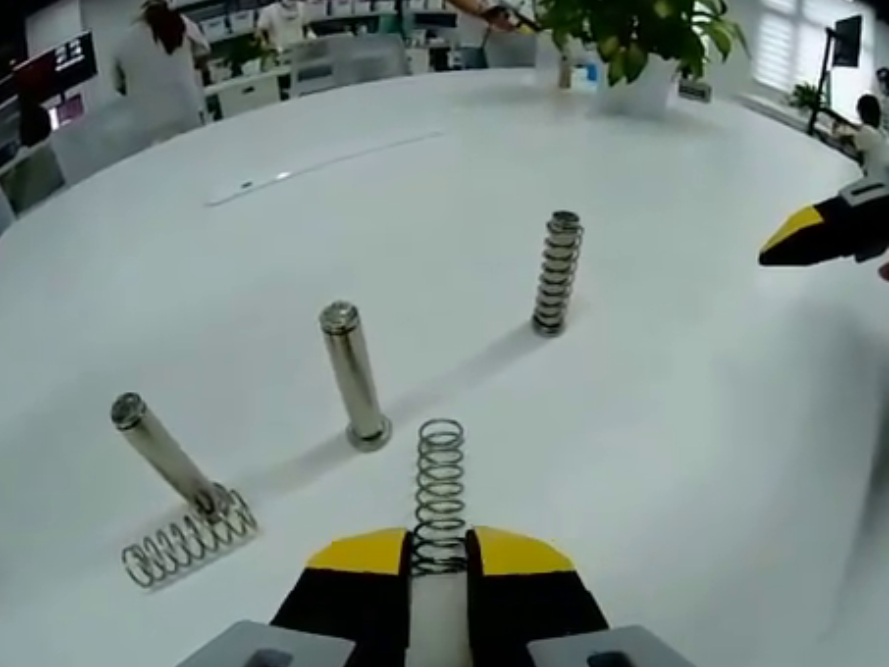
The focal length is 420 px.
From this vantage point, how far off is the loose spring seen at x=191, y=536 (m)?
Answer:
0.117 m.
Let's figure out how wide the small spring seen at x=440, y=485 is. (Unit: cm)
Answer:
1.7 cm.
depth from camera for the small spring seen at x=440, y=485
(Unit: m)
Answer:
0.137 m.
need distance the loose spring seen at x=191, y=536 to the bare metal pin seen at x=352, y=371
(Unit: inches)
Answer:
3.5 in.
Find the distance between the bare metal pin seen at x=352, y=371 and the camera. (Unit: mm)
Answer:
124 mm.
